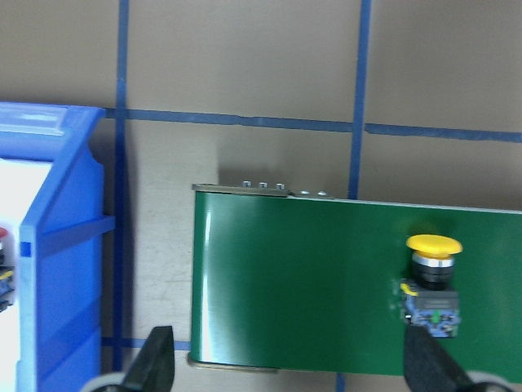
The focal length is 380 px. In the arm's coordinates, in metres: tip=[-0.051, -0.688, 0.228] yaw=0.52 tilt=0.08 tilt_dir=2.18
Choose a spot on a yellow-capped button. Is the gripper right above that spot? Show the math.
Yellow-capped button: pixel (437, 247)
Spot straight below the gripper: (280, 257)
Offset right in the picture: about 0.126 m
Offset up in the picture: about 0.010 m
Picture right, in the arm's axes = (cos(yaw), sin(yaw)) = (cos(0.52), sin(0.52)) = (0.868, 0.497)
Picture up, in the arm's axes = (-sin(yaw), cos(yaw)) = (-0.497, 0.868)
Move = offset right * picture right + offset up * picture up = 0.126 * (0.868, 0.497) + 0.010 * (-0.497, 0.868) = (0.104, 0.071) m
Goal = tip + move = (-0.051, -0.688) + (0.104, 0.071) = (0.053, -0.617) m
Distance to move = sqrt(0.104^2 + 0.071^2) = 0.126 m
Lined up (within 0.02 m)? 0.126 >= 0.02, so no
